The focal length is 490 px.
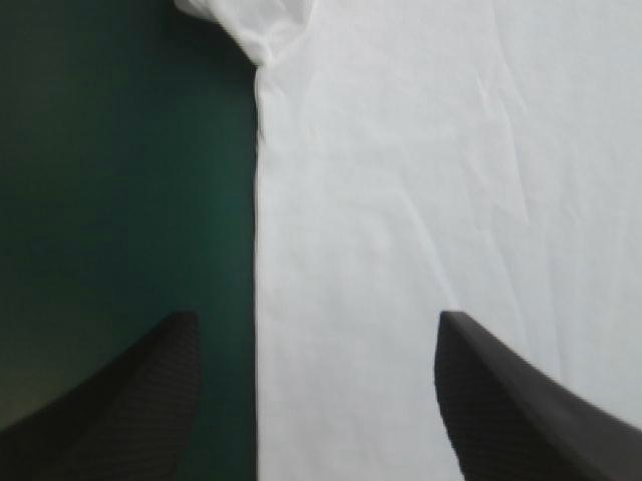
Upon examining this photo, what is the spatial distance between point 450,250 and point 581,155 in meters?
0.086

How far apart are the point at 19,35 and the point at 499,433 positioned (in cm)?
26.4

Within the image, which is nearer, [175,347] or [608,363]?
[175,347]

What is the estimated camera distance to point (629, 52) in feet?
0.895

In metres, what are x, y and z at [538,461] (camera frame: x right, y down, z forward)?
(0.031, 0.034, 0.070)

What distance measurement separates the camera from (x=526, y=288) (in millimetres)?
230

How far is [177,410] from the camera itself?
4.02 inches

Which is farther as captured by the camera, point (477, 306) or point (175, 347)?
point (477, 306)

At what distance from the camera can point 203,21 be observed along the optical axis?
250mm

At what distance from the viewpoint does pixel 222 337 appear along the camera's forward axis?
0.702 feet

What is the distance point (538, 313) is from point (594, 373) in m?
0.036

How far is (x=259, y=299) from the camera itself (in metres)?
0.212

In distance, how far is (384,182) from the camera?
0.231 metres

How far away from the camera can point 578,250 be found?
0.790ft

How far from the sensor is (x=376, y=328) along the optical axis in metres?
0.212

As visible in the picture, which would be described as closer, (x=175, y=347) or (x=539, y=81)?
(x=175, y=347)

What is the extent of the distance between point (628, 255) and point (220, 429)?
0.681 ft

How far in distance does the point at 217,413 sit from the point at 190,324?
4.52 inches

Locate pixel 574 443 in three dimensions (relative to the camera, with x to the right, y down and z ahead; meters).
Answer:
(0.034, 0.030, 0.066)

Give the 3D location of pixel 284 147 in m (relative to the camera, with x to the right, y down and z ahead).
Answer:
(-0.015, -0.032, 0.229)

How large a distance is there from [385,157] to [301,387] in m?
0.110
